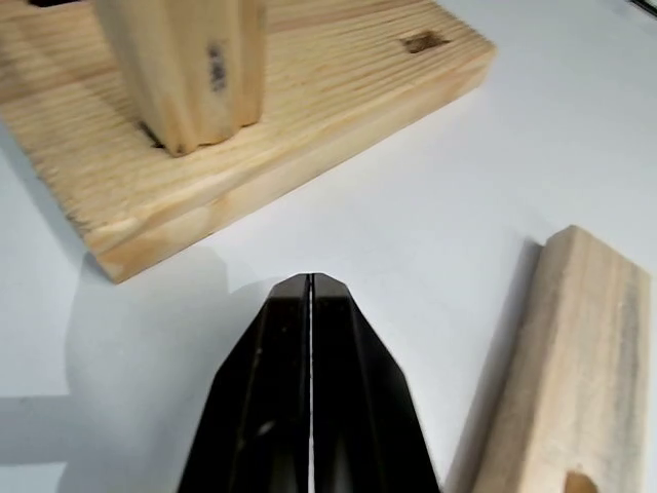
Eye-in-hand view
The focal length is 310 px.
The spot at pixel (300, 176) sits 5.0 inches from the camera.
Along the camera's viewing axis, the spot at pixel (171, 391) is 3.5 inches out.
Relative to the camera, the spot at pixel (379, 230) sits at a depth of 5.2 inches.
From the viewpoint of this photo, the spot at pixel (598, 345) is 4.1 inches away.
The segment joining the spot at pixel (234, 245) and the spot at pixel (379, 230) has a length of 2.3 inches.
The distance from the camera to the spot at pixel (545, 355) is 4.0 inches.
